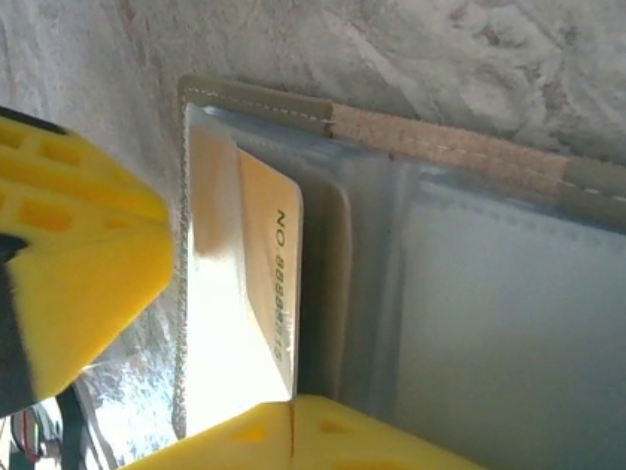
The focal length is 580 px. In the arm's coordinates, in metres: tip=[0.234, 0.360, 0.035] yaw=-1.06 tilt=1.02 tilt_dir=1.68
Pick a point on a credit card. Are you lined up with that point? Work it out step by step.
Credit card: pixel (261, 255)
Spot straight below the gripper: (345, 411)
Offset right in the image ≈ -0.012 m
Offset up in the image ≈ 0.025 m
Image right, in the arm's axes = (cos(yaw), sin(yaw)) = (cos(-1.06), sin(-1.06)) = (0.489, -0.872)
Image up, in the arm's axes = (-sin(yaw), cos(yaw)) = (0.872, 0.489)
Move = offset right × image right + offset up × image up = -0.012 × (0.489, -0.872) + 0.025 × (0.872, 0.489) = (0.016, 0.023) m
Goal = tip + move = (0.234, 0.360) + (0.016, 0.023) = (0.250, 0.383) m
Length of the move = √(0.016² + 0.023²) = 0.028 m
Lined up (within 0.02 m)? 0.028 ≥ 0.02, so no
